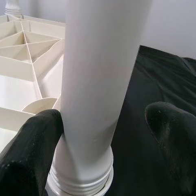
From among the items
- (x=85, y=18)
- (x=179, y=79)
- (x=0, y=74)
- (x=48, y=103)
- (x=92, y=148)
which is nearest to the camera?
(x=85, y=18)

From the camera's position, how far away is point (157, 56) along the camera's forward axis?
529 mm

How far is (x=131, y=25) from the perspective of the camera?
6.4 centimetres

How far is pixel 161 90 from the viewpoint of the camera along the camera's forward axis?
345 millimetres

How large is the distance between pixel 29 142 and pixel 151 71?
395 millimetres

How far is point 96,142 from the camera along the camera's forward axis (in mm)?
90

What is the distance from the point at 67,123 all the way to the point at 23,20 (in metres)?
0.423

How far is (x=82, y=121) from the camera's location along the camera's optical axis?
8.2 centimetres

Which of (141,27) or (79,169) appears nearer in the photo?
(141,27)

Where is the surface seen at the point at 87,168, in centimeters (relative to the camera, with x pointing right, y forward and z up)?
(-0.6, 9.6, -4.1)

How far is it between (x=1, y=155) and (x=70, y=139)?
37mm

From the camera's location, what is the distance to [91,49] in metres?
0.065

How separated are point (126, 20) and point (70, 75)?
3.3 centimetres

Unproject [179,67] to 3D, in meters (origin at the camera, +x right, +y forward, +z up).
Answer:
(0.232, 0.479, 0.087)

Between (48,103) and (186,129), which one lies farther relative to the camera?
(48,103)

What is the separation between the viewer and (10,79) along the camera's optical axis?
0.247 meters

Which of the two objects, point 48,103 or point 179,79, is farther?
point 179,79

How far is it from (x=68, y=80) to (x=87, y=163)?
0.164ft

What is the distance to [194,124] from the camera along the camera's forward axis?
6.9cm

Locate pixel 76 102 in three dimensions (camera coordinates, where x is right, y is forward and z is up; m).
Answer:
(-0.010, 0.078, -0.002)

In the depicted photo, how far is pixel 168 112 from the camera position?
8.2cm

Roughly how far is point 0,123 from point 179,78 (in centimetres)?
40.1

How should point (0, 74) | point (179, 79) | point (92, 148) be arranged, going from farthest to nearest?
point (179, 79) > point (0, 74) > point (92, 148)
